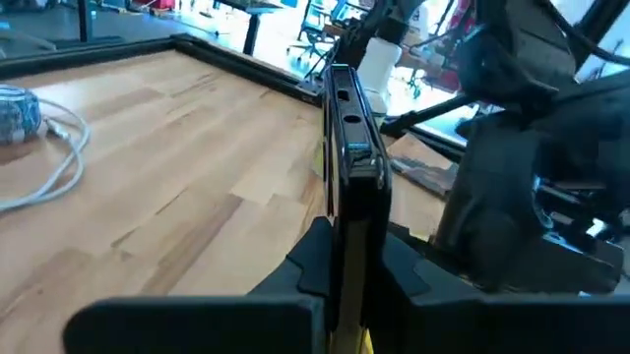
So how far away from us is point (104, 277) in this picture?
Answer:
About 23.3 centimeters
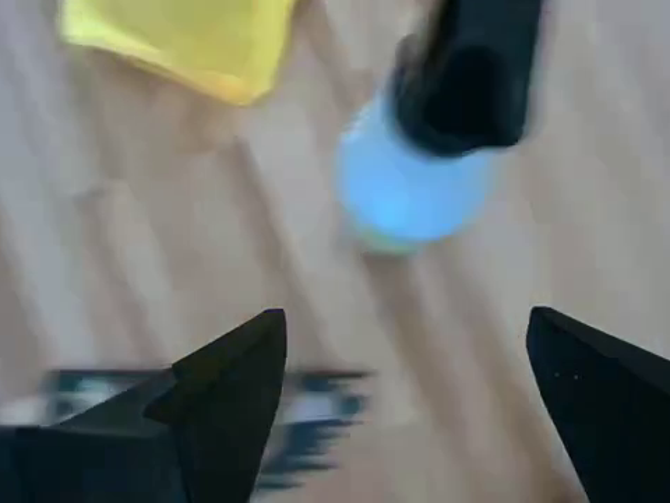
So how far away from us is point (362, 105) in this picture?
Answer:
About 32.1 centimeters
